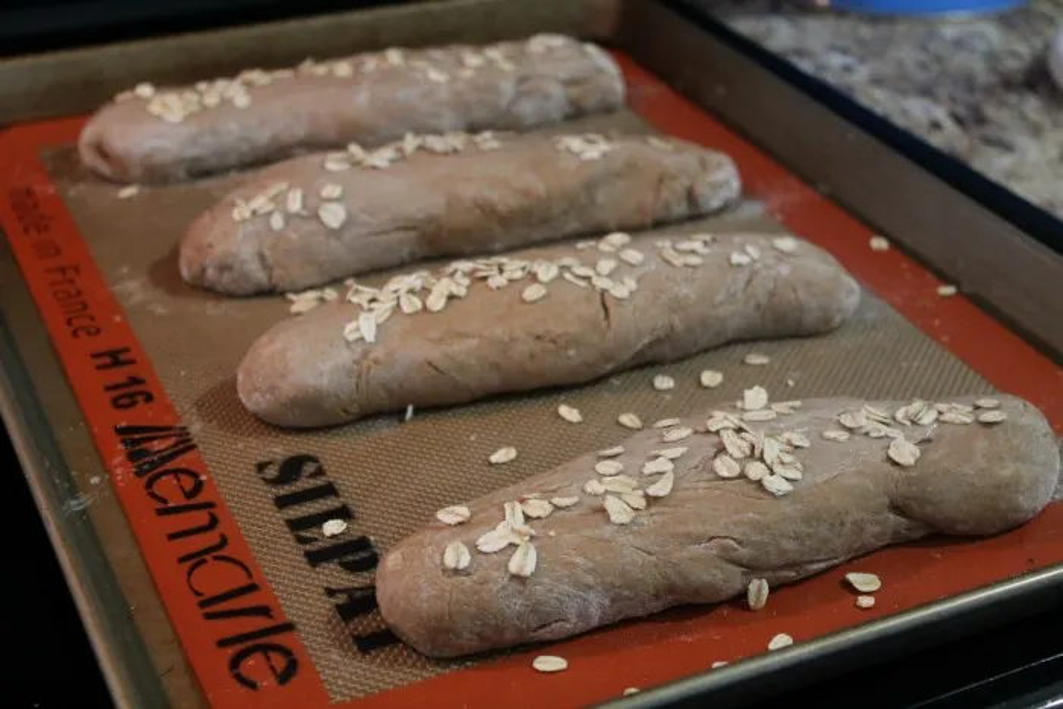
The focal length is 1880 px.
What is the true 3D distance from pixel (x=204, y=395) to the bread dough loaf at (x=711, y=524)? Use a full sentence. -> The direct distance between pixel (x=204, y=395) and the bread dough loaf at (x=711, y=524) works out to 0.21m.
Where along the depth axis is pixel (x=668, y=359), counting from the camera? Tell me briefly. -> The camera's distance to pixel (x=668, y=359) comes out to 0.76m.
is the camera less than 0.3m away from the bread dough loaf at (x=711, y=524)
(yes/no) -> No
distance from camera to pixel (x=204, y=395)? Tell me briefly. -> The camera depth at pixel (x=204, y=395) is 0.73m.
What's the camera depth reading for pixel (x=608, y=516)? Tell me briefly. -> The distance from the camera to pixel (x=608, y=516) is 0.63m.
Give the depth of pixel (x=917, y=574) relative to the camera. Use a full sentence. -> Relative to the camera, pixel (x=917, y=574) sits at a depth of 0.65m.
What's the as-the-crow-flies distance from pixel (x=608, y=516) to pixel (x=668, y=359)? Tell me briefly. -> The straight-line distance between pixel (x=608, y=516) and pixel (x=668, y=359) is 0.14m.
